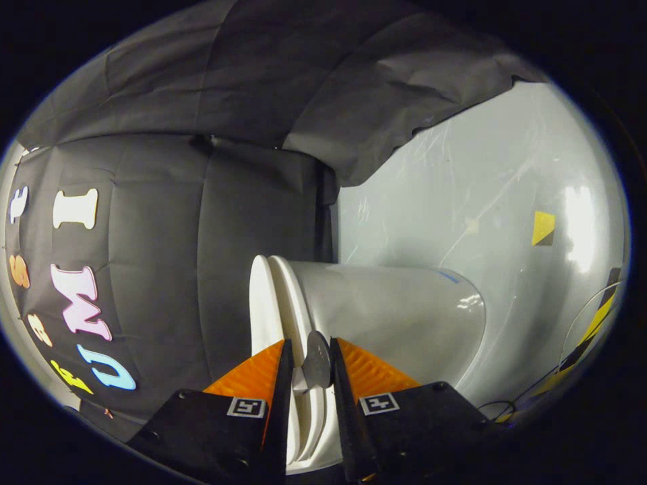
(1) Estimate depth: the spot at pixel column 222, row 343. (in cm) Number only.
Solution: 62.2
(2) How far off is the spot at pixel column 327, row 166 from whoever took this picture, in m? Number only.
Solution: 0.857
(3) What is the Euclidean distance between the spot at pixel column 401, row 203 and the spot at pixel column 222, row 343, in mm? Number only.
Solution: 745
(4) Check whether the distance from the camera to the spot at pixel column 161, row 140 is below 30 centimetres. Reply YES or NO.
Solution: NO
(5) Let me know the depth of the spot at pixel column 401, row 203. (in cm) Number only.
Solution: 52.1
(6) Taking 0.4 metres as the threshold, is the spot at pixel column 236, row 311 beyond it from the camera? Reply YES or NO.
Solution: YES
